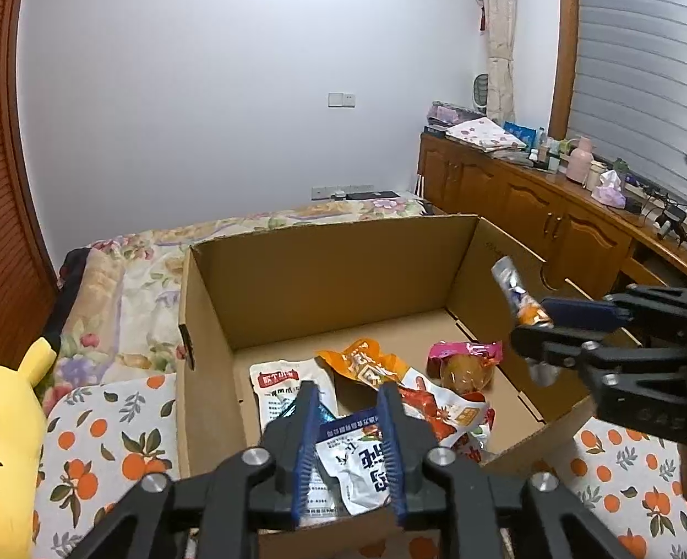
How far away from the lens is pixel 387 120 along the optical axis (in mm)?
2017

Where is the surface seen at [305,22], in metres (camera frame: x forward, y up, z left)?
(1.503, 1.455, 0.222)

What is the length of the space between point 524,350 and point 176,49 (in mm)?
1985

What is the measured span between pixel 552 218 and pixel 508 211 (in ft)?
0.93

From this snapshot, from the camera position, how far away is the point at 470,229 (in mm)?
362

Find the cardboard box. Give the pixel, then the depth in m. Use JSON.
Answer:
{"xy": [331, 264], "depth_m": 0.327}

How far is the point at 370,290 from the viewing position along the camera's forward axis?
1.177 feet

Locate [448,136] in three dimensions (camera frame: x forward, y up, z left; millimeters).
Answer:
(1797, 842, -608)

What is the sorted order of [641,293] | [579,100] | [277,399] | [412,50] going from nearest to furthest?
[641,293]
[277,399]
[579,100]
[412,50]

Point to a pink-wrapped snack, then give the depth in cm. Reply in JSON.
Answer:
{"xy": [463, 366], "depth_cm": 28.7}

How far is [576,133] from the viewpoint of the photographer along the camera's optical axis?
1.46 meters

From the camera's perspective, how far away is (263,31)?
145.8cm

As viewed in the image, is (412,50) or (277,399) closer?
(277,399)

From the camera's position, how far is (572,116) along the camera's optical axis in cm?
144.8

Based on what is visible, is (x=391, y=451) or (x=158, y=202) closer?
(x=391, y=451)

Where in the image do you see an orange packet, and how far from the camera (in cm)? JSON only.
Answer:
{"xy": [364, 366], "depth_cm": 30.0}

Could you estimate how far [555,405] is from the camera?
257 mm

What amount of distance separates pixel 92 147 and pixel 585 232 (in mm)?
2483

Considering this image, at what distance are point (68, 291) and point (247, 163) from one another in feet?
4.47

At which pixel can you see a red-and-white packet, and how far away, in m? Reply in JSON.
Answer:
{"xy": [450, 415], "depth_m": 0.236}

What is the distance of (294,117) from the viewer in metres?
1.81
